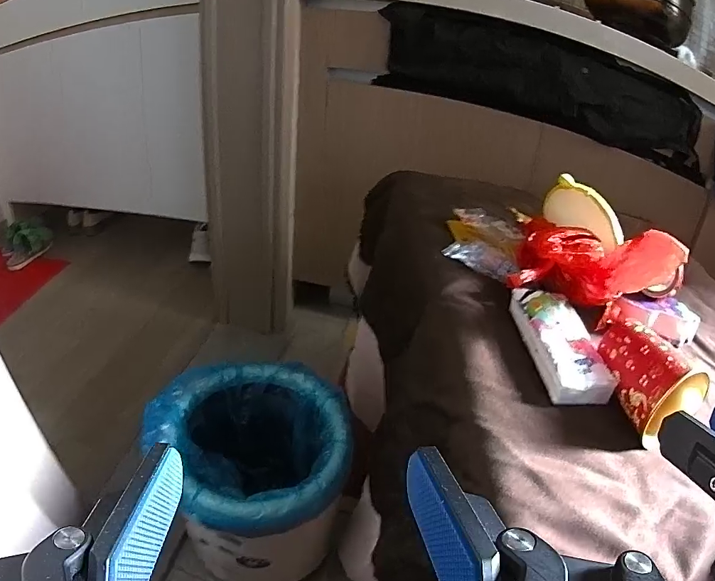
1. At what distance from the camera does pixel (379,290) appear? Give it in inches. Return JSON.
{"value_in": 22.7}
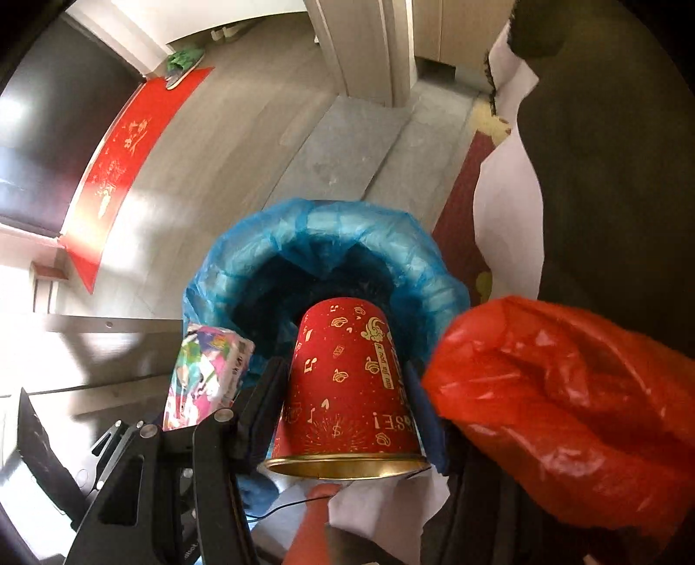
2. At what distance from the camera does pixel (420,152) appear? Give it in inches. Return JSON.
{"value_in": 19.1}
